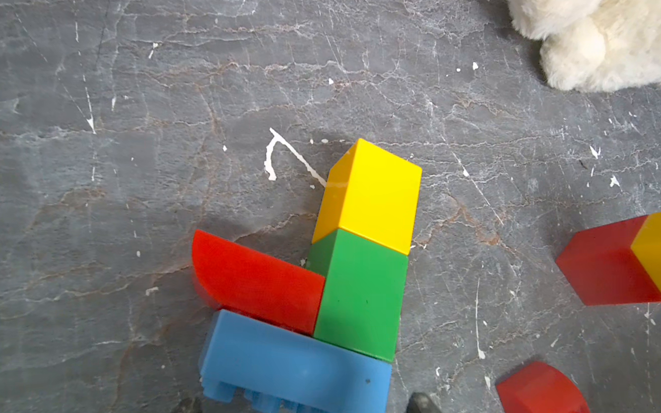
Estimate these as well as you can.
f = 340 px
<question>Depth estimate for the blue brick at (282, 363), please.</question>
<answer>10.6 cm.</answer>
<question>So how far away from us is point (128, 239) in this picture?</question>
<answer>12.6 cm.</answer>
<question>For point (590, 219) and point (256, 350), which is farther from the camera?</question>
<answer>Point (590, 219).</answer>
